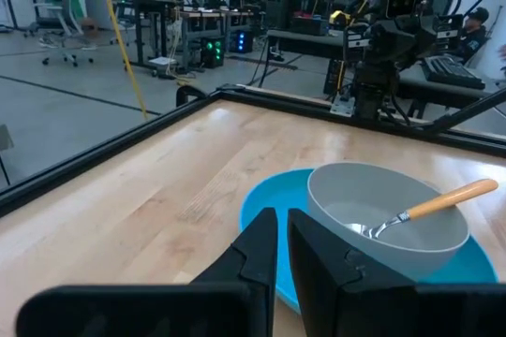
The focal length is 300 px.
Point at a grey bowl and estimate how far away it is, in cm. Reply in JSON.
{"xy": [360, 193], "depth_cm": 37.6}
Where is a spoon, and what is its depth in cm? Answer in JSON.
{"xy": [484, 185], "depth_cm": 30.7}
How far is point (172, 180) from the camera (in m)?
0.420
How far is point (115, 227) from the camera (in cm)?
32.6
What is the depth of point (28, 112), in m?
2.699
